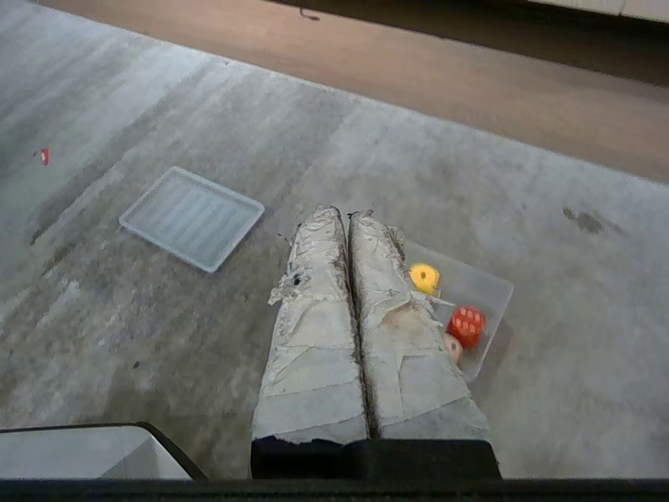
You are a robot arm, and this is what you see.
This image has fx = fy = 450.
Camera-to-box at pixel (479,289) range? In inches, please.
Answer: ~29.9 inches.
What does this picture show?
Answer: A gripper with fingers wrapped in worn, pale tape is held over a grey floor with a couple of clear plastic items on it.
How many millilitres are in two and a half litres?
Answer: 2,500 millilitres
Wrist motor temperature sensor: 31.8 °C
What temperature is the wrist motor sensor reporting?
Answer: The wrist motor sensor reports 31.8 °C.
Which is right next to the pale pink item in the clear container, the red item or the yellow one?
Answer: Red
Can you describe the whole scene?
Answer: The view looks down past two taped gripper fingers at a worn grey surface. A flat, ridged, see-through plastic piece lies on the left, and a clear container with a few small colourful items is on the right. A brown strip runs across the top of the view.
